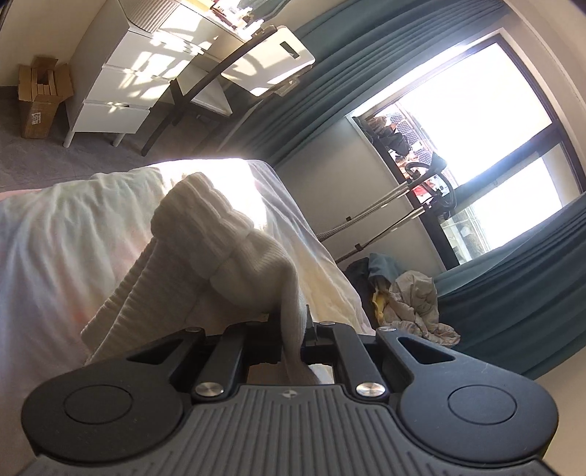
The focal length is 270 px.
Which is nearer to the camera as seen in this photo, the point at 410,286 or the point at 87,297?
the point at 87,297

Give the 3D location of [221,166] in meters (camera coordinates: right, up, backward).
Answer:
(-0.127, 0.145, -0.486)

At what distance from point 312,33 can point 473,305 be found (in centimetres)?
208.3

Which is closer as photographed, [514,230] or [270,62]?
[270,62]

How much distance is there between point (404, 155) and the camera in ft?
5.59

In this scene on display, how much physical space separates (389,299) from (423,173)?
679mm

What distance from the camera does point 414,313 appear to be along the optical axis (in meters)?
1.34

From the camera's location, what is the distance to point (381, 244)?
1.69m

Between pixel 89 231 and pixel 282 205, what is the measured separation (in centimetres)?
40.7

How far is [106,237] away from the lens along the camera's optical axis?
23.0cm

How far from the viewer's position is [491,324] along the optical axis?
1424 mm

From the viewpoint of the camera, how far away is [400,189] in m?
1.30

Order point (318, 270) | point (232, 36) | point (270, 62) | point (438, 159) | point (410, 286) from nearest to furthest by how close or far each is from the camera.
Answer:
point (318, 270)
point (232, 36)
point (270, 62)
point (438, 159)
point (410, 286)

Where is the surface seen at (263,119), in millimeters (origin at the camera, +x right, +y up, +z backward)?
(-178, 838, -1707)

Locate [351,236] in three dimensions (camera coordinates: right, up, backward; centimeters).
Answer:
(39.4, 5.2, -173.7)

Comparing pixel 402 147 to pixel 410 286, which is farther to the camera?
pixel 402 147

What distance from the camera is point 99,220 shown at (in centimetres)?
22.6

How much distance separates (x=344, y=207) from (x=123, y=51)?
149.9 cm

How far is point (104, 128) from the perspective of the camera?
0.88 meters

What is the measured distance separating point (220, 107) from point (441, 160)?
3.704ft

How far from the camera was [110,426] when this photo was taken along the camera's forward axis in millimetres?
40

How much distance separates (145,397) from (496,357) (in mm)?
2223

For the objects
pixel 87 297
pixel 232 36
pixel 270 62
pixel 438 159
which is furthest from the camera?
pixel 438 159
